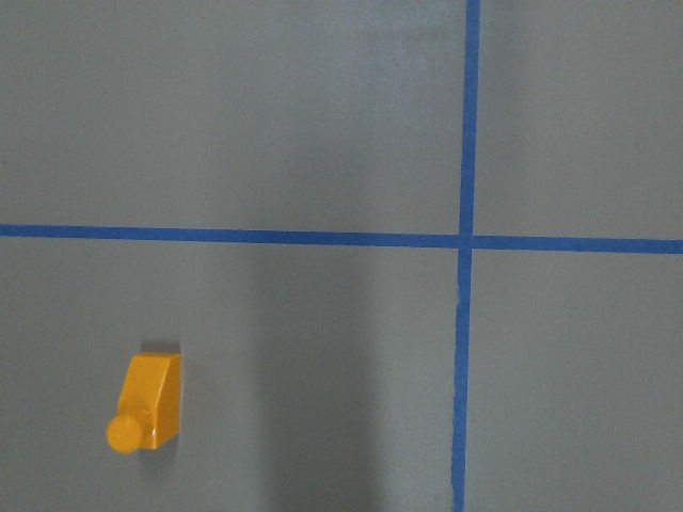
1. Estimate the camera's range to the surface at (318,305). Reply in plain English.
Looks like 377 mm.
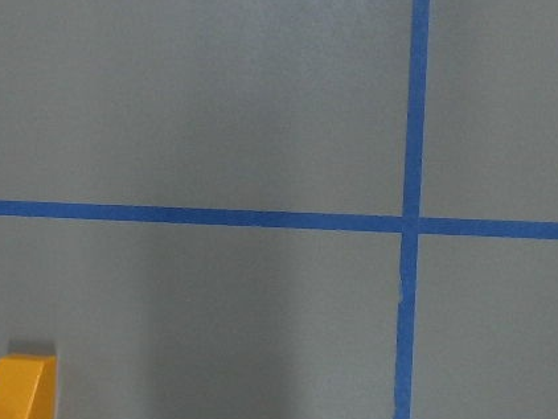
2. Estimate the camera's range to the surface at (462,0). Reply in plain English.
Looks like 375 mm.
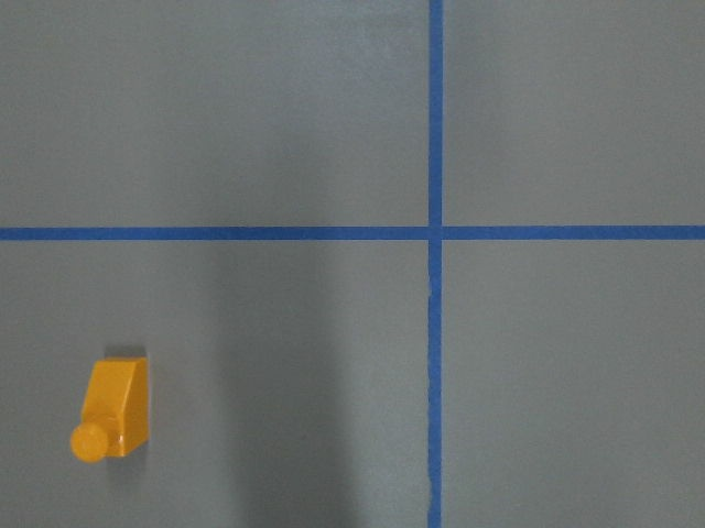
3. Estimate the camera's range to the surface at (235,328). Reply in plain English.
Looks like 383 mm.
